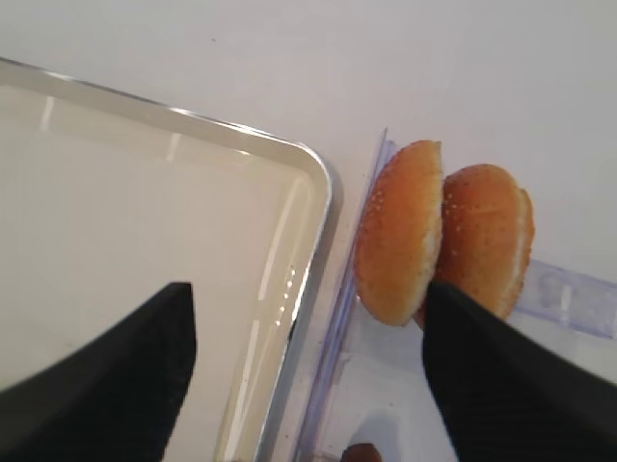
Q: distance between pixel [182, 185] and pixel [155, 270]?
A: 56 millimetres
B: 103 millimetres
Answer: A
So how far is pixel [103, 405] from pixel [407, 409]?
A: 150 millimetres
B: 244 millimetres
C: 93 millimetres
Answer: B
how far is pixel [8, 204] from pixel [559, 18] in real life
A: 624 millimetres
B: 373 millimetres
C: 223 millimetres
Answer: B
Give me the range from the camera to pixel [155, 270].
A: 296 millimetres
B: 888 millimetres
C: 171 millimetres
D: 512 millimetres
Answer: A
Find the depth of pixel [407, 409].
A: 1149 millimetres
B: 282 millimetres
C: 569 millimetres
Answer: B
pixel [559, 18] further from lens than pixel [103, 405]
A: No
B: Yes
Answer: B
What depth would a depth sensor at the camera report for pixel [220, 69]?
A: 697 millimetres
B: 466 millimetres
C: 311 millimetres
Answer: C
